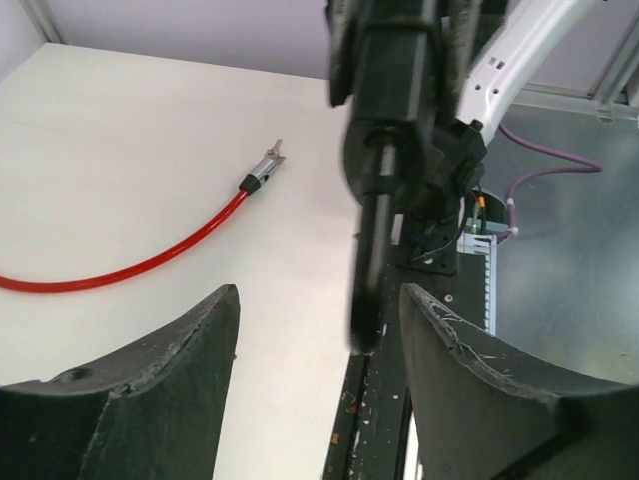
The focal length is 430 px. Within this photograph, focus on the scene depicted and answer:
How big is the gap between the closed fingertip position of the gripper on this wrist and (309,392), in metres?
0.316

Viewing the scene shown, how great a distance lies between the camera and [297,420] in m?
0.419

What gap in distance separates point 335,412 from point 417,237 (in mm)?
226

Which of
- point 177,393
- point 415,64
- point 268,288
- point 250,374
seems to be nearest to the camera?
point 177,393

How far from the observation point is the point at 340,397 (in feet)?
1.417

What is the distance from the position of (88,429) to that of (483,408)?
60 millimetres

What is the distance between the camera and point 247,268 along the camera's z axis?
1.707 feet

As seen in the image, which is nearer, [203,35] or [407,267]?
[407,267]

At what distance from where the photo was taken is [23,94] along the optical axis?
733 mm

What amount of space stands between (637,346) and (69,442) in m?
0.549

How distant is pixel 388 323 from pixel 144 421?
1.379ft

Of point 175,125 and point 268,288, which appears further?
point 175,125

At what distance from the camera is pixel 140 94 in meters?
0.724

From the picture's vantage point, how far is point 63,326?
0.482 metres

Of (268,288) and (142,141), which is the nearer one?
(268,288)

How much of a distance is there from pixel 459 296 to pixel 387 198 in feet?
1.356

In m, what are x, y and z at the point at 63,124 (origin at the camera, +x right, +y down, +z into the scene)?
(-0.407, -0.183, 0.685)

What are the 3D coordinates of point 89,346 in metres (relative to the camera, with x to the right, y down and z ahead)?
(-0.250, 0.115, 0.467)

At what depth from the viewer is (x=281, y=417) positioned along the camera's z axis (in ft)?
1.380

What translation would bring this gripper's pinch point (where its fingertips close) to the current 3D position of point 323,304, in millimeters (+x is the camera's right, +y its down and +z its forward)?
(5, 55, 341)

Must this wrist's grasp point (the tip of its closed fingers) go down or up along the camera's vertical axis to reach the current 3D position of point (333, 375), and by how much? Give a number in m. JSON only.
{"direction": "down", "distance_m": 0.122}

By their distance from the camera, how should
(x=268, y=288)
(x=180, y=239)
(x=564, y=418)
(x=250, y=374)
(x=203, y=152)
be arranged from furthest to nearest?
(x=203, y=152)
(x=180, y=239)
(x=268, y=288)
(x=250, y=374)
(x=564, y=418)

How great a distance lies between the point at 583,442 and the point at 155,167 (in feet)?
2.124

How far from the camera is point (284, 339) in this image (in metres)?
0.467

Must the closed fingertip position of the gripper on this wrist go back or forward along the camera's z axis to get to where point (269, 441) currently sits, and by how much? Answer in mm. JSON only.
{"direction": "forward", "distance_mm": 259}

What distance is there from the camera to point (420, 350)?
4.58 inches

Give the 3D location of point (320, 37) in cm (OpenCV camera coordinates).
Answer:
(0.3, -34.9, 73.9)
